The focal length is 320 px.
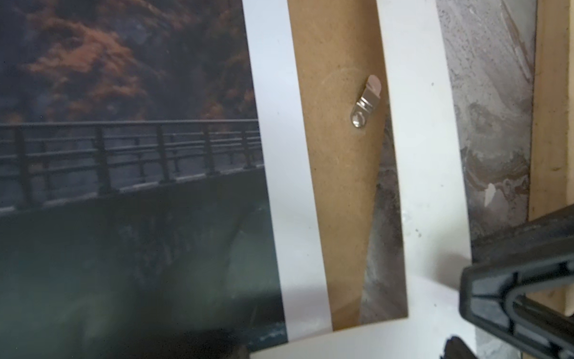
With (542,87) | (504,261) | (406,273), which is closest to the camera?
(504,261)

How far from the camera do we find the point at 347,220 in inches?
4.82

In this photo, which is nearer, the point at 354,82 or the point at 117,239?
the point at 117,239

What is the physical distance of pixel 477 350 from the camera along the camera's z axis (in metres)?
0.140

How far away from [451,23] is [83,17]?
154 mm

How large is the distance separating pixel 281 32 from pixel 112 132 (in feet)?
0.204

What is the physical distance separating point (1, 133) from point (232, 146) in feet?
0.177

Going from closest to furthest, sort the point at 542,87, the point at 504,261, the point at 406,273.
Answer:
the point at 504,261 < the point at 406,273 < the point at 542,87

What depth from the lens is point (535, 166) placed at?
0.532 feet

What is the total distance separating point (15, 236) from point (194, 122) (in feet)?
0.161

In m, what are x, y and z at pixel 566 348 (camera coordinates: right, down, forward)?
(0.085, 0.049, 0.085)

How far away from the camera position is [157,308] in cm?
9.9

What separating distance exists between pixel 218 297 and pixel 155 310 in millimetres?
17

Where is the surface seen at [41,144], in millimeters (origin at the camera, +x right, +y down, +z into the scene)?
(-61, -9, 95)

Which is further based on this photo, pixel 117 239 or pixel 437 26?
pixel 437 26

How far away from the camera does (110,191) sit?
0.322 feet

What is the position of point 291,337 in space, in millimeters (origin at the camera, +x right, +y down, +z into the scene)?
(2, 49, 110)

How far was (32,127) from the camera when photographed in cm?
9.4

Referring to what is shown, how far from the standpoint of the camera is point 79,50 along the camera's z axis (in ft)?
0.325

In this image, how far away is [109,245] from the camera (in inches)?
3.82

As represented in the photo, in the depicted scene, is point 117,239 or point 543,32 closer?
point 117,239

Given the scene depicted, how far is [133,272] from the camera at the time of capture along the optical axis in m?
0.098

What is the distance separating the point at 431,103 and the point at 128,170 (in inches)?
4.33
